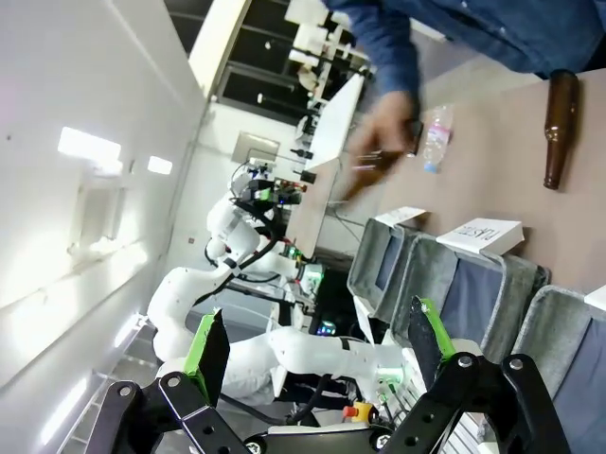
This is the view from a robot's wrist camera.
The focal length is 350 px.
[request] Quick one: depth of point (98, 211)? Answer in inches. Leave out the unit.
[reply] 114.9
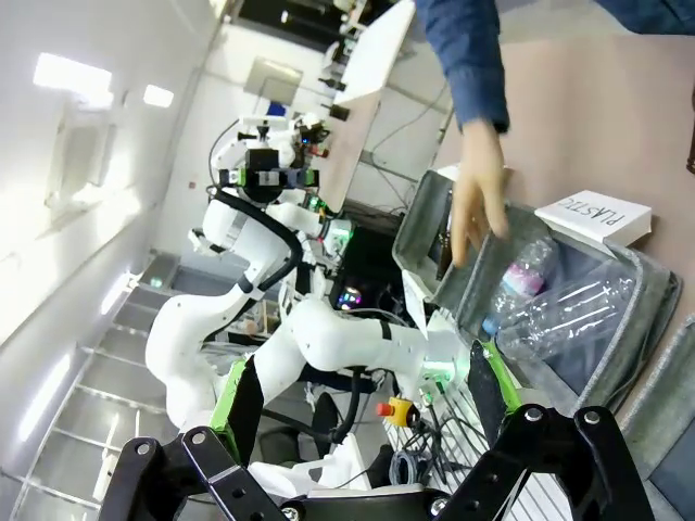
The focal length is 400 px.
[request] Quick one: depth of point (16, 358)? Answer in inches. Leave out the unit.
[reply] 82.2
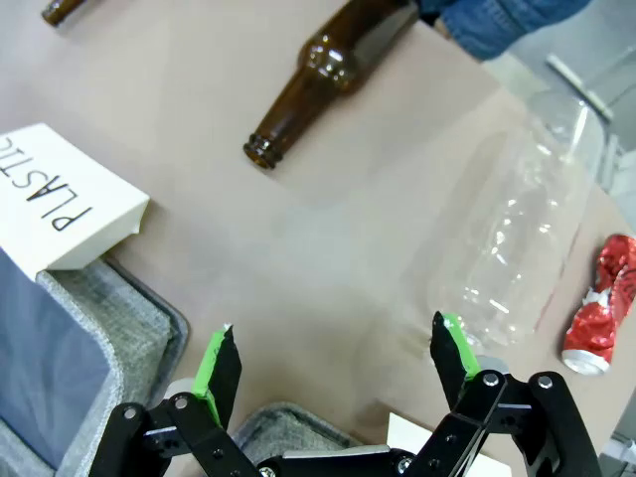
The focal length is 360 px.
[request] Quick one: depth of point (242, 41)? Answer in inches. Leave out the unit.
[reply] 7.1
